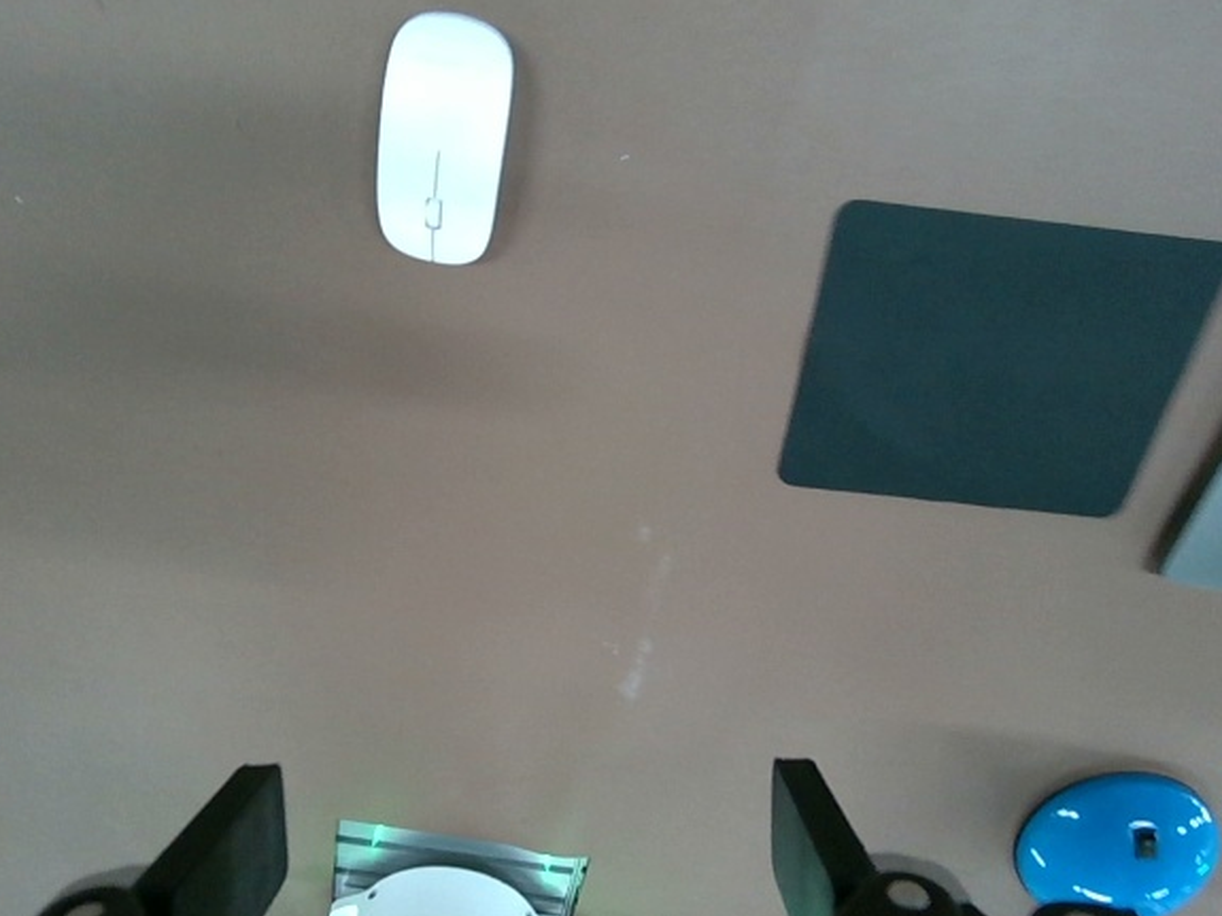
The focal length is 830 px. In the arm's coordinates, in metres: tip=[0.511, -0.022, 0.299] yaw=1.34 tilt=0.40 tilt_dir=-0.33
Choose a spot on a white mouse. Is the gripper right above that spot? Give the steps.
White mouse: at (447, 73)
Where the gripper would land: (586, 306)
Error right in the image ≈ -0.062 m
Error up in the image ≈ 0.114 m
Image right, in the arm's axes = (cos(yaw), sin(yaw)) = (cos(1.34), sin(1.34)) = (0.229, 0.973)
Image up, in the arm's axes = (-sin(yaw), cos(yaw)) = (-0.973, 0.229)
Move = error right × image right + error up × image up = -0.062 × (0.229, 0.973) + 0.114 × (-0.973, 0.229) = (-0.125, -0.034) m
Goal = tip + move = (0.511, -0.022) + (-0.125, -0.034) = (0.386, -0.056) m
Distance to move = √((-0.125)² + (-0.034)²) = 0.130 m
Lined up (within 0.02 m)? 0.130 ≥ 0.02, so no
